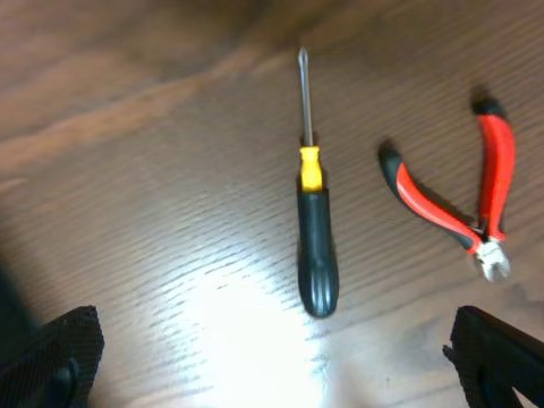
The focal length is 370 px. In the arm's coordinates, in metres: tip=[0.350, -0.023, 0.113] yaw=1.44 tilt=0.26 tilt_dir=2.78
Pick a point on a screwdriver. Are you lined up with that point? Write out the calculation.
Screwdriver: pixel (317, 260)
Going straight down, the gripper lands at: (261, 223)
Offset right in the image ≈ 0.032 m
Offset up in the image ≈ -0.019 m
Image right, in the arm's axes = (cos(yaw), sin(yaw)) = (cos(1.44), sin(1.44)) = (0.130, 0.991)
Image up, in the arm's axes = (-sin(yaw), cos(yaw)) = (-0.991, 0.130)
Move = offset right × image right + offset up × image up = 0.032 × (0.130, 0.991) + (-0.019) × (-0.991, 0.130) = (0.023, 0.029) m
Goal = tip + move = (0.350, -0.023) + (0.023, 0.029) = (0.373, 0.006) m
Length of the move = √(0.023² + 0.029²) = 0.037 m
Lined up (within 0.02 m)? 0.037 ≥ 0.02, so no
